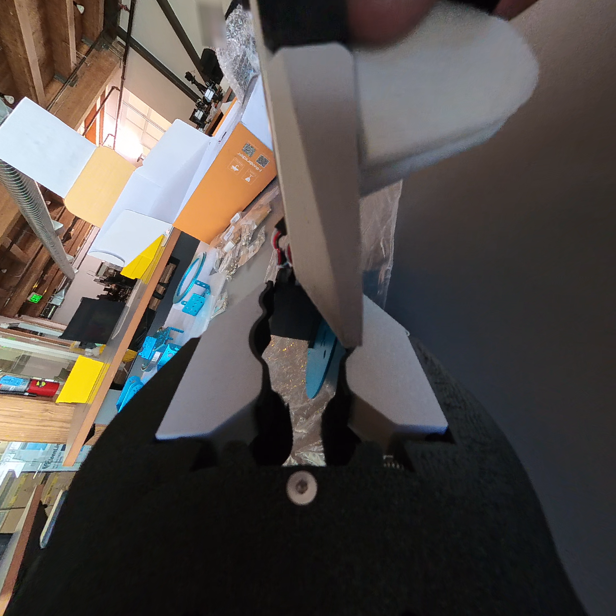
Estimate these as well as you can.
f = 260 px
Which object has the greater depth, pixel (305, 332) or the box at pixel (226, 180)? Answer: box at pixel (226, 180)
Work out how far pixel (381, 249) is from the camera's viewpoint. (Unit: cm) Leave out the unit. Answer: 19
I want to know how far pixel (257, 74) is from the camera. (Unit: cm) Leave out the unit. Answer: 47
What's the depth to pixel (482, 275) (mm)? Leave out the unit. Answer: 132
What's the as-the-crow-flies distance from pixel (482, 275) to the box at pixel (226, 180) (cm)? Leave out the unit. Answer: 43
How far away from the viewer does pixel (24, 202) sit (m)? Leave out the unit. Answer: 4.55
